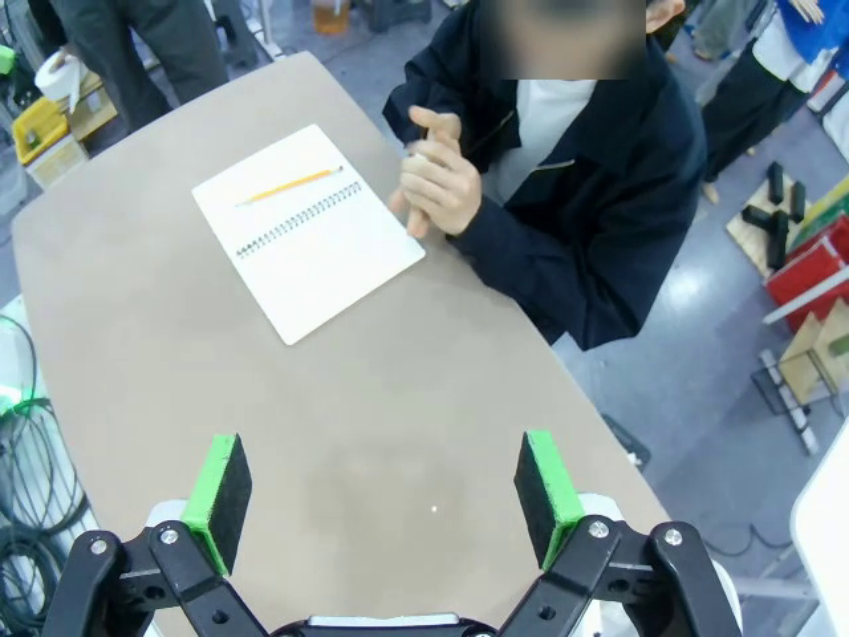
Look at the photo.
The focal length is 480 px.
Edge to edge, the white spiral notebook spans 21 centimeters.
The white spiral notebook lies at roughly 61 centimeters from the camera.
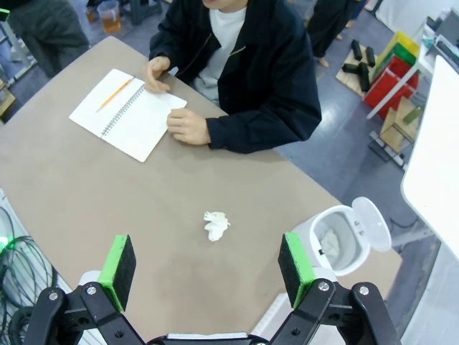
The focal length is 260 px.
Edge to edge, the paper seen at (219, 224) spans 5 centimeters.
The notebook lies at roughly 65 centimeters from the camera.
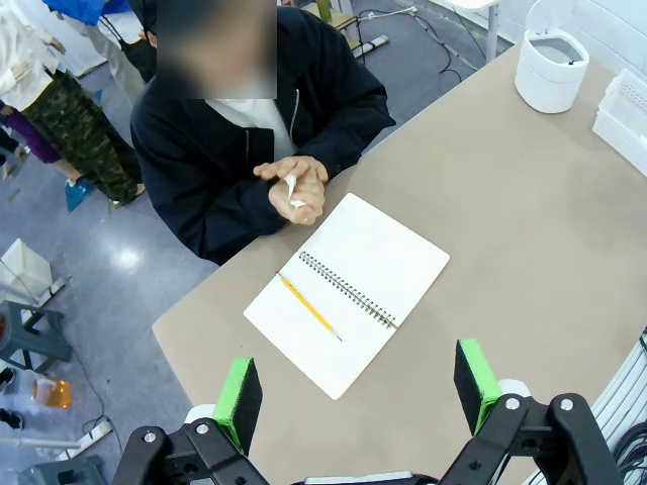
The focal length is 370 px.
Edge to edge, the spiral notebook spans 28 centimeters.
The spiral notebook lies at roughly 58 centimeters from the camera.
